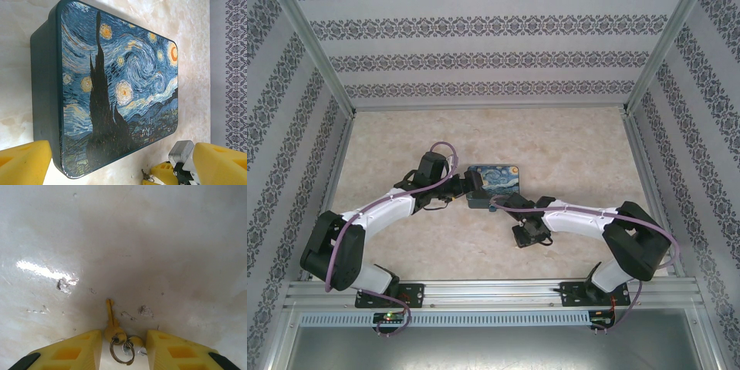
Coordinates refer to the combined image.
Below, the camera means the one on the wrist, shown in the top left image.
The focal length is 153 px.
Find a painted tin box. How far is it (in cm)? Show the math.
Pixel: (115, 88)
Opposite edges: (103, 11), (105, 165)
Apparent size = √((105 − 103)² + (165 − 11)²) = 154 px
True size ≈ 12.8 cm
Depth = focal length × true size ÷ apparent size = 153 × 12.8 ÷ 154 = 12.7 cm
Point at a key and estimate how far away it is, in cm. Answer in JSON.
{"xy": [146, 176], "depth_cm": 29.0}
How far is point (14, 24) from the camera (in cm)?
14.3
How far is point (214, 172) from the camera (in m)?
0.07
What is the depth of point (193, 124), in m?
0.46
